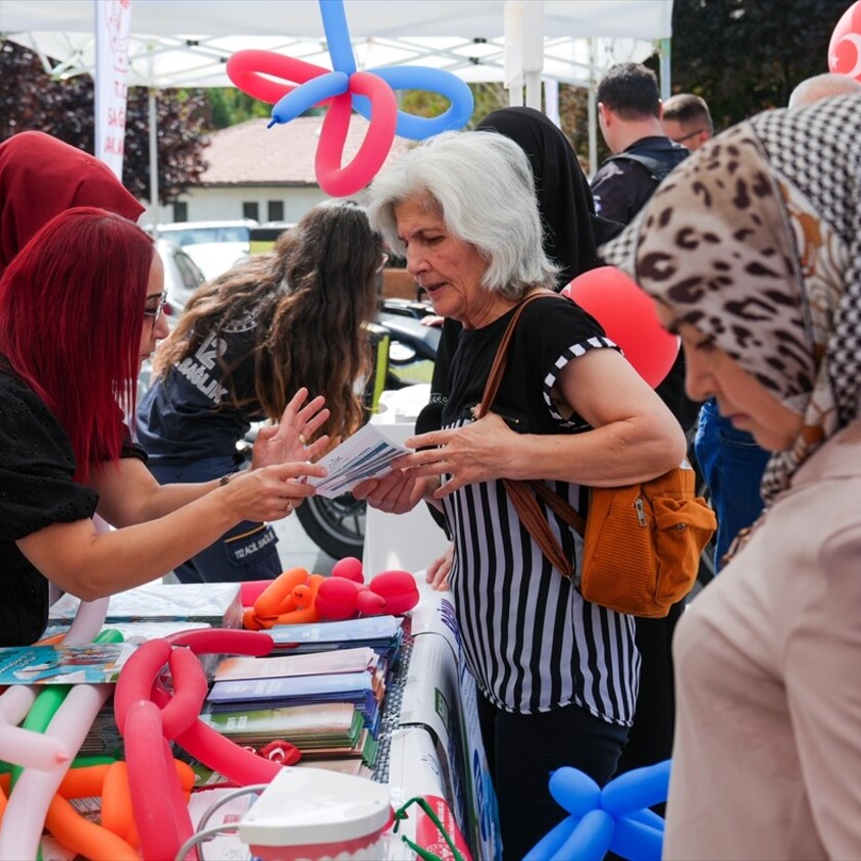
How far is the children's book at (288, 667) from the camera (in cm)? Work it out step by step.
Edges: (217, 669), (380, 658)
Actual size ≈ 27.8 cm
Apparent size = sqrt((380 - 217)^2 + (669 - 658)^2) = 163 px
Focal length ≈ 1200 px
Depth = focal length * actual size / apparent size = 1200 * 27.8 / 163 = 204.7 cm
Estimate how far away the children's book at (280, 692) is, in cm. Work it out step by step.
Edges: (210, 691), (374, 688)
Actual size ≈ 26.3 cm
Apparent size = sqrt((374 - 210)^2 + (691 - 688)^2) = 164 px
Depth = focal length * actual size / apparent size = 1200 * 26.3 / 164 = 192.4 cm
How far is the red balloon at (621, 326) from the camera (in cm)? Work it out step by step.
Edges: (579, 276), (670, 372)
Actual size ≈ 30.3 cm
Apparent size = sqrt((670 - 579)^2 + (372 - 276)^2) = 132 px
Depth = focal length * actual size / apparent size = 1200 * 30.3 / 132 = 275.5 cm
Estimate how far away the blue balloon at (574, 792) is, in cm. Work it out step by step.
Edges: (549, 791), (601, 791)
Actual size ≈ 7.3 cm
Apparent size = 601 - 549 = 52 px
Depth = focal length * actual size / apparent size = 1200 * 7.3 / 52 = 168.5 cm
